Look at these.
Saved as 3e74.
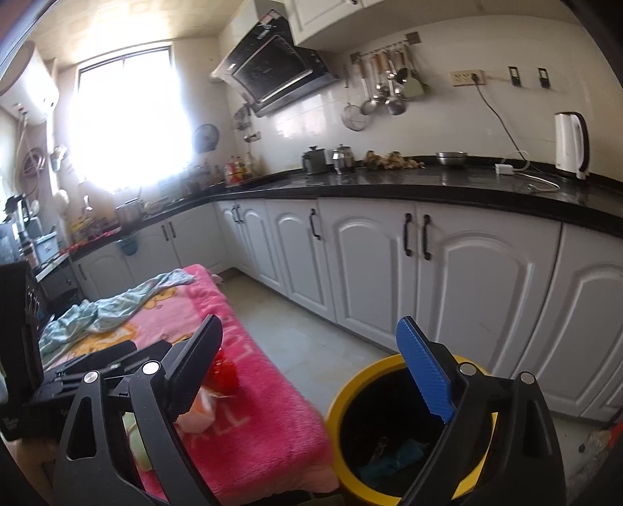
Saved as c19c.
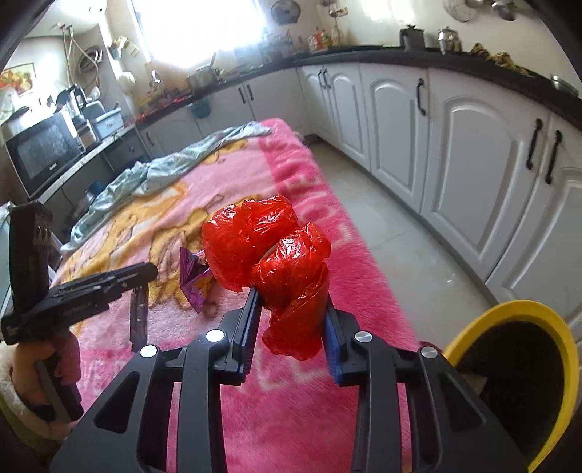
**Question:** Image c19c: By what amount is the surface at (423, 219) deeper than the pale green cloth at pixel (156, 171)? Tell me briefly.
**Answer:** Depth difference is 33 centimetres.

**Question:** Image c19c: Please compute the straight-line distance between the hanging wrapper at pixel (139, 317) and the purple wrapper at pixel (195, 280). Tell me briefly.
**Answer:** About 7 centimetres, straight-line.

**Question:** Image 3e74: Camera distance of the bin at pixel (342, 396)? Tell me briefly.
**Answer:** The camera is 32 centimetres from the bin at pixel (342, 396).

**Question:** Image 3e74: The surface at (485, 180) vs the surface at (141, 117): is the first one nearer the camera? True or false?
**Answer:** true

